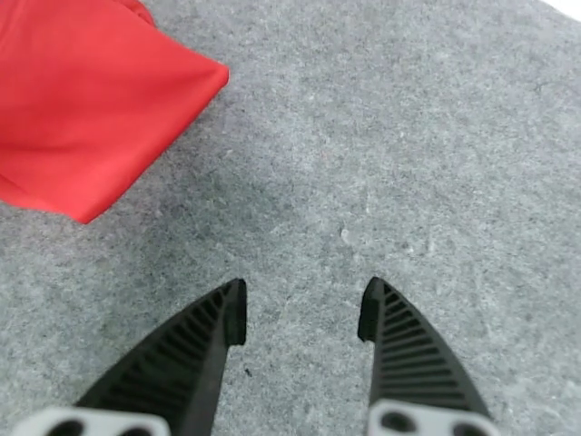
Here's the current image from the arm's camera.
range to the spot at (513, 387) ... 23.1 cm
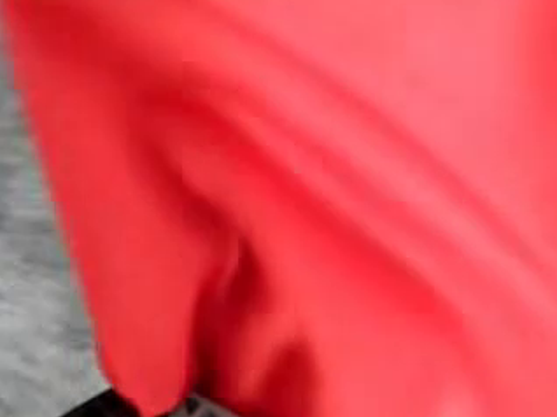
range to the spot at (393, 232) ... 12.6 cm
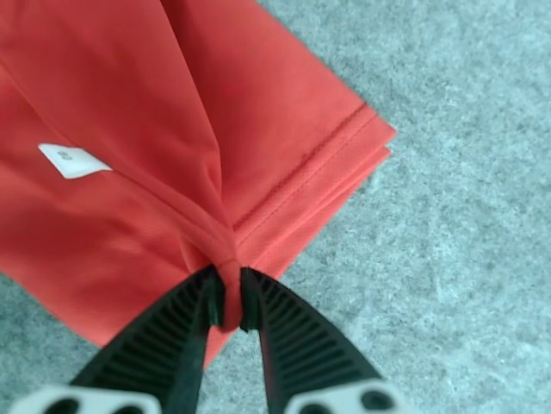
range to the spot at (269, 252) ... 15.7 cm
